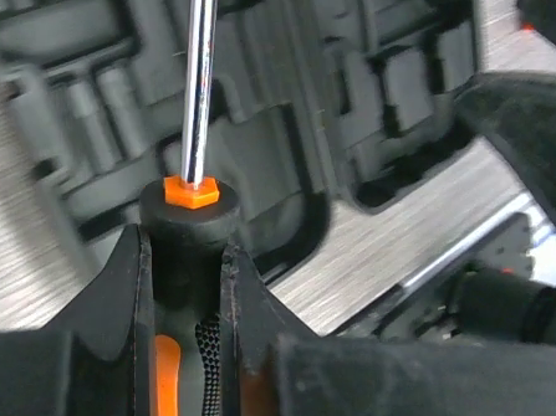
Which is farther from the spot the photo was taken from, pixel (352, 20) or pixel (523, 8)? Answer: pixel (352, 20)
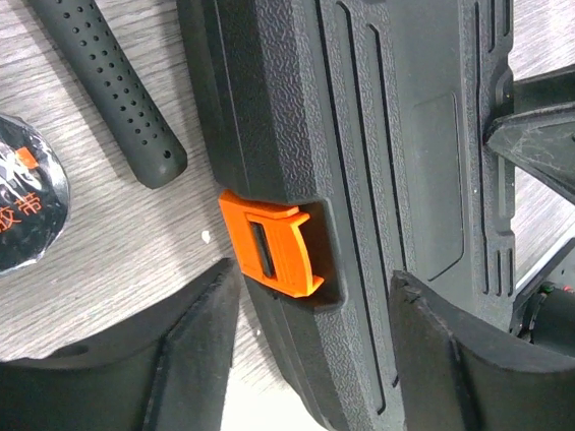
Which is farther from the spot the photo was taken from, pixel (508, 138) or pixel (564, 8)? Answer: pixel (564, 8)
